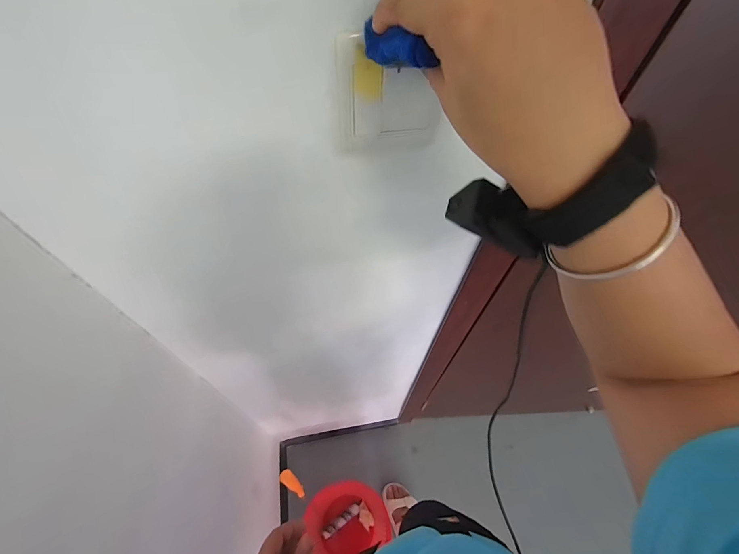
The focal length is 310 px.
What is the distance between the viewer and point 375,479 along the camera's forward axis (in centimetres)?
121.7

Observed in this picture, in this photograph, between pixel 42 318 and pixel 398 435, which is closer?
pixel 42 318

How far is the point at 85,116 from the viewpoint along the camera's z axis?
0.299 meters

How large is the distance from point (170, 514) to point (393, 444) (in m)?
0.969

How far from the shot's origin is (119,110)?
319 millimetres

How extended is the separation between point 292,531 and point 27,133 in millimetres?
486

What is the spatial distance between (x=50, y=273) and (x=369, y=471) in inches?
48.98

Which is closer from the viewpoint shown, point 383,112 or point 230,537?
point 383,112

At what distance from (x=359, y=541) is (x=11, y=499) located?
1.101m

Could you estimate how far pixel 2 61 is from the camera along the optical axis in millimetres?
248

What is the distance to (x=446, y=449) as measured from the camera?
119.7 centimetres

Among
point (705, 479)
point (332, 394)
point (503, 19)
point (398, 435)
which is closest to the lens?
point (503, 19)

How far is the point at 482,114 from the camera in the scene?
144 mm

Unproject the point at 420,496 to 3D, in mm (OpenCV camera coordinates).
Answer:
(193, 826, 1181)

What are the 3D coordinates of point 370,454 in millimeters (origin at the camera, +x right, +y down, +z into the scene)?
(4, 706, 1246)

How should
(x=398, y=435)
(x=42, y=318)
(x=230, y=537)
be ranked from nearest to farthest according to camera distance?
(x=42, y=318) → (x=230, y=537) → (x=398, y=435)

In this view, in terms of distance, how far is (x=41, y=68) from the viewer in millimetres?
270

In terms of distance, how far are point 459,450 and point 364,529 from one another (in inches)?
16.86

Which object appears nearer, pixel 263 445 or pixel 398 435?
pixel 263 445

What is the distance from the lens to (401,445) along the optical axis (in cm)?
124.4

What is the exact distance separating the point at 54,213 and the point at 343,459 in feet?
4.078

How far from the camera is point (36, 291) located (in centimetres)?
28.2

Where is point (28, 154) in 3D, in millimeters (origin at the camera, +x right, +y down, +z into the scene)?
(-294, -106, 270)
